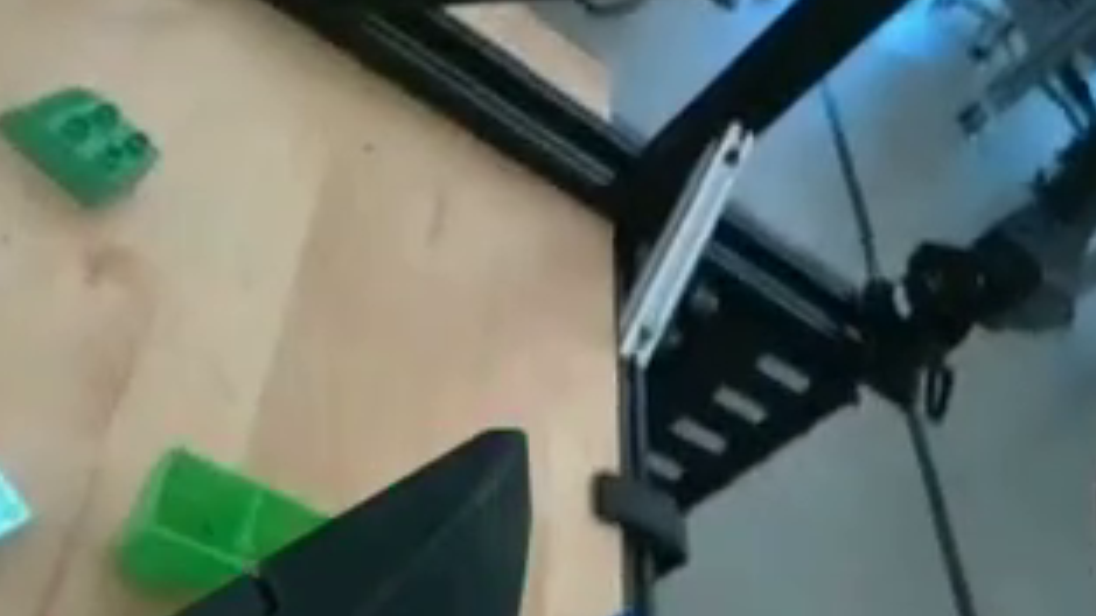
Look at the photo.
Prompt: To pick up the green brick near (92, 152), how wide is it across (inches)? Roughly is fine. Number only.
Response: 2

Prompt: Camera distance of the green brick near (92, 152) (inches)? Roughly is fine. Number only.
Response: 17

